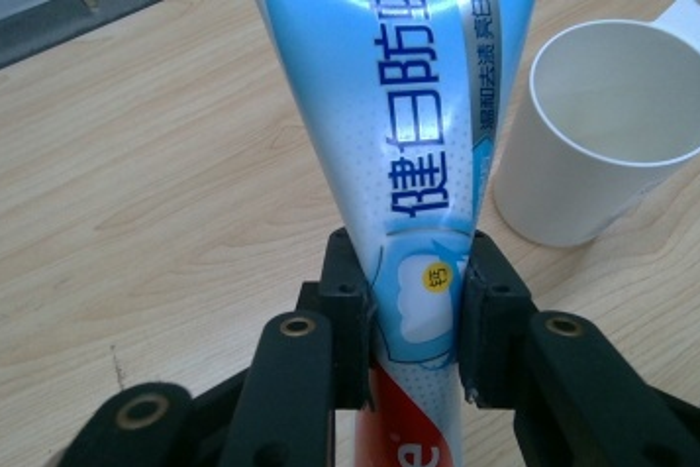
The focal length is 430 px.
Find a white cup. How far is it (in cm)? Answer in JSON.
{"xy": [612, 126], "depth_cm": 22.8}
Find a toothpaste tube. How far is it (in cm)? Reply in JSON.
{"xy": [408, 148], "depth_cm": 7.7}
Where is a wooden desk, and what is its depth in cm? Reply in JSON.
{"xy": [144, 197], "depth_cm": 28.3}
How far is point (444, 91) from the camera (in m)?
0.075
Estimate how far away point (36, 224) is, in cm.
28.1
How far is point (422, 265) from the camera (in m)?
0.083
